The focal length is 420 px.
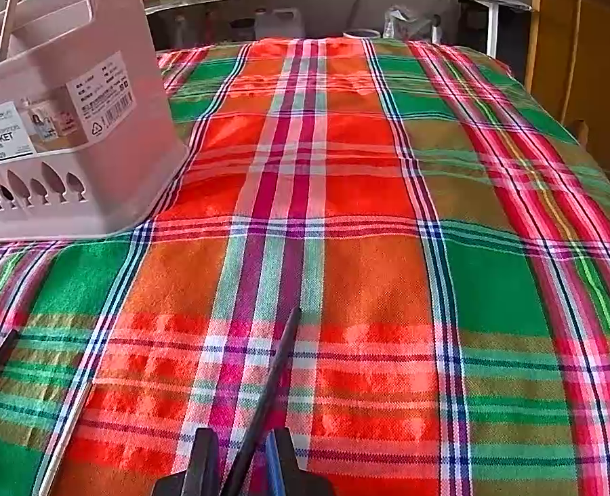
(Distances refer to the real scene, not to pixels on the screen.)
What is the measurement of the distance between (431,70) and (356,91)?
0.109m

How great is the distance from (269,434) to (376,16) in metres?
1.519

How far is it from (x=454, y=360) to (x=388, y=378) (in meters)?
0.026

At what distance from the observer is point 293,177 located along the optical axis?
0.228m

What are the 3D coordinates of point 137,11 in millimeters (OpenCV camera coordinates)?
(-83, -136, 191)

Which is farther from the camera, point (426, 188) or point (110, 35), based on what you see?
point (426, 188)

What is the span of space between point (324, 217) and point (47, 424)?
0.495 ft

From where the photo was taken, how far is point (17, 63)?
0.140 meters

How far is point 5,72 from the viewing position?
0.470ft

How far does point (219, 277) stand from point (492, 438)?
0.124m

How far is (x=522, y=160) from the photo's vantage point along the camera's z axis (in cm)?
24.3

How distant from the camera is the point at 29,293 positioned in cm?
17.7

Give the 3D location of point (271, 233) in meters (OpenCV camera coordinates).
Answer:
(-0.015, -0.007, 0.191)

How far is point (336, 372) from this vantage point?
5.43 inches

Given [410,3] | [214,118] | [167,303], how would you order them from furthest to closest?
[410,3], [214,118], [167,303]

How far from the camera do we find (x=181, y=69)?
16.61 inches

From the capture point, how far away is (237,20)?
130.1 cm

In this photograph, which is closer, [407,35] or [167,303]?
[167,303]

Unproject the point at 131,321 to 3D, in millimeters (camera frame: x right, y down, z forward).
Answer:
(-71, 29, 160)

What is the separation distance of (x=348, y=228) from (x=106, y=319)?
0.115 meters

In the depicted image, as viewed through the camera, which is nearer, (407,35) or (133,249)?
(133,249)

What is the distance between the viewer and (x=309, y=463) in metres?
0.114

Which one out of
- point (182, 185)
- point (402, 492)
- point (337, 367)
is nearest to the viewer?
point (402, 492)
